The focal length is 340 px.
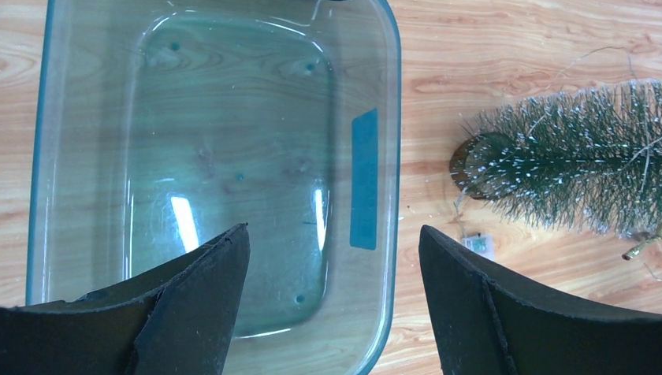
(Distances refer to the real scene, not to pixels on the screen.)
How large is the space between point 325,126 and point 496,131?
16.5 cm

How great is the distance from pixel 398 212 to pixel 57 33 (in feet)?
1.164

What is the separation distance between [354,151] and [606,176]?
8.39 inches

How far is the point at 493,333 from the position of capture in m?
0.078

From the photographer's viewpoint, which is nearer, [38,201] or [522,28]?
[38,201]

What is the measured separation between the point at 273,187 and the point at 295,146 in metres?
0.047

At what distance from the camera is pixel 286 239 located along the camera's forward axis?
13.37 inches

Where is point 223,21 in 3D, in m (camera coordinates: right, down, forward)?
(-0.104, -0.160, 0.329)

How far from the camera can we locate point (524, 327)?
0.066 m

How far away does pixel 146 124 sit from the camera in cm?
30.8

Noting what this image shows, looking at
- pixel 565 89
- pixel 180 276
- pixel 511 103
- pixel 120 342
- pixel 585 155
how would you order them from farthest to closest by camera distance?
1. pixel 565 89
2. pixel 511 103
3. pixel 585 155
4. pixel 180 276
5. pixel 120 342

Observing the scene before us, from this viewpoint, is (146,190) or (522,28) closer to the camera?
(146,190)

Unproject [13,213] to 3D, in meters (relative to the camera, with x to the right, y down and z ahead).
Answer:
(-0.258, 0.021, 0.278)

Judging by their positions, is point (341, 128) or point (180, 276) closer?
point (180, 276)

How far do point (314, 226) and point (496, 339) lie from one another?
27.6 centimetres

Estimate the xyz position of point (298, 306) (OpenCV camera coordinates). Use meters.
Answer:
(-0.033, 0.120, 0.340)

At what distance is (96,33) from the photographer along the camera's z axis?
0.299 m

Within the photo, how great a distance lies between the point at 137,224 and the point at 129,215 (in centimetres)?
1.1

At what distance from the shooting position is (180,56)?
31.8cm

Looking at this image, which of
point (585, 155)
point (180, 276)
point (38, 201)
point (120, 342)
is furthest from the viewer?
point (38, 201)

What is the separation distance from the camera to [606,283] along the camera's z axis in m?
0.462

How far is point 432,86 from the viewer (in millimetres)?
394

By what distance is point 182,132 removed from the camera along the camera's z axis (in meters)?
0.316
